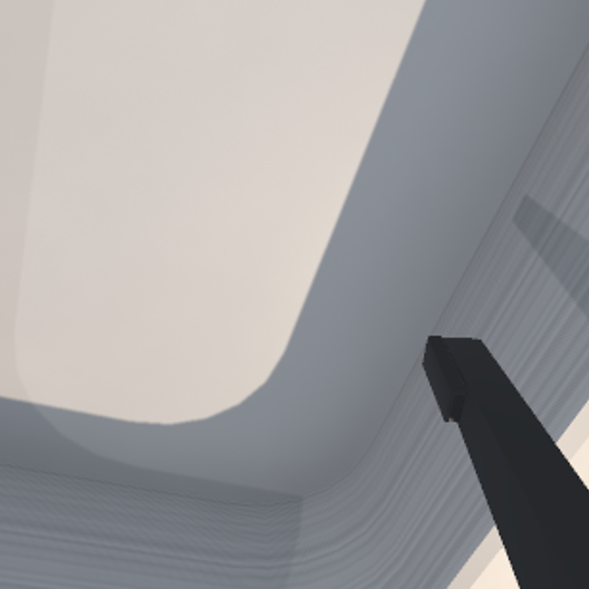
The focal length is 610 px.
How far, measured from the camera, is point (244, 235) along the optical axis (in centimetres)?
18.8

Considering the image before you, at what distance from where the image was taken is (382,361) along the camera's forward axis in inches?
8.63

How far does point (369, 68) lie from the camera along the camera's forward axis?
0.545 ft

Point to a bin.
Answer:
(219,169)

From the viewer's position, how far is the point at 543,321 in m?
0.159
